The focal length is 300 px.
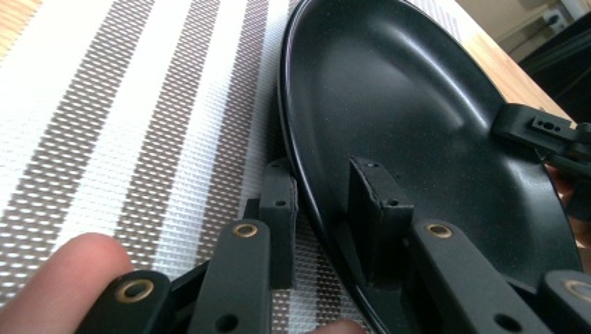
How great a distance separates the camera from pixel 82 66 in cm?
9.2

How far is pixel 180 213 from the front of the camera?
0.093 m

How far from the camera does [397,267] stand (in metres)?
0.077

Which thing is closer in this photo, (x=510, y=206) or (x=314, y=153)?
(x=314, y=153)

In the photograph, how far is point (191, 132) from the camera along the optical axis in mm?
105

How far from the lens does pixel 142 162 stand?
9.2 cm

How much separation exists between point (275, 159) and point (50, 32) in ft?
0.265

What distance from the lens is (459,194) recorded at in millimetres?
186

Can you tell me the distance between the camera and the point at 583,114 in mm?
1020

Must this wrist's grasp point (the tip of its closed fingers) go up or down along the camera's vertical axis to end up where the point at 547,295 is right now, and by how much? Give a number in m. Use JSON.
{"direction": "down", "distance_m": 0.018}

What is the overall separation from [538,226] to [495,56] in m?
0.288

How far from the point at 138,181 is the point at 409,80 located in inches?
7.16

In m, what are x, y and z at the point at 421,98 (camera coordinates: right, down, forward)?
(0.088, -0.047, 0.207)

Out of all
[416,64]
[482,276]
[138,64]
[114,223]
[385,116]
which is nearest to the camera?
[482,276]

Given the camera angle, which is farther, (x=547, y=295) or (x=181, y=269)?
(x=181, y=269)

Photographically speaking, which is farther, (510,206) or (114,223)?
(510,206)

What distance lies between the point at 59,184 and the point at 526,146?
0.260 meters

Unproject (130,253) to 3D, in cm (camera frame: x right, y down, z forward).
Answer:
(-4.4, 2.4, 8.1)

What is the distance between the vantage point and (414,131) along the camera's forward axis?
189 mm

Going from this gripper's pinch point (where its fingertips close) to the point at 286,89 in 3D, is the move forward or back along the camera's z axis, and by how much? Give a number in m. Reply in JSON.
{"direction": "back", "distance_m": 0.019}

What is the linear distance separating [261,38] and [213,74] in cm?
3.8

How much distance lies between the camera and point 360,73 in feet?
0.582

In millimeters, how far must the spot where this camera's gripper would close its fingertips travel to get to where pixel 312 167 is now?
12

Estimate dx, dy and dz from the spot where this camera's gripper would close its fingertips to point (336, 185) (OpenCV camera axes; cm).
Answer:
(0.6, 0.1, 0.6)

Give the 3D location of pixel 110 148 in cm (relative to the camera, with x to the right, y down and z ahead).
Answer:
(-5.4, -0.5, 8.8)

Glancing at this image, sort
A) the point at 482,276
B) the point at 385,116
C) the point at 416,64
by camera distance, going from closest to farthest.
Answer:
1. the point at 482,276
2. the point at 385,116
3. the point at 416,64
